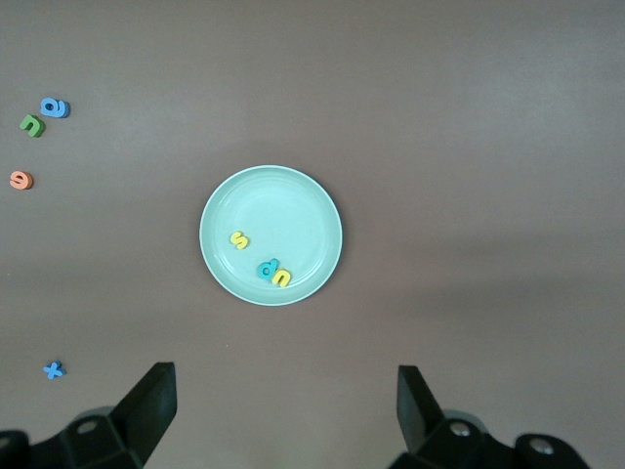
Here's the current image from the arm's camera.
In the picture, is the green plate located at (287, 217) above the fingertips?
yes
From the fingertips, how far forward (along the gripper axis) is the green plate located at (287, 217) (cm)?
~38.5 centimeters
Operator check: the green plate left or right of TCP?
left
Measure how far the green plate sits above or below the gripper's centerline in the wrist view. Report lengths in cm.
up: 4.2 centimeters
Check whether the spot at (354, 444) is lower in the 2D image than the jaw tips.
yes
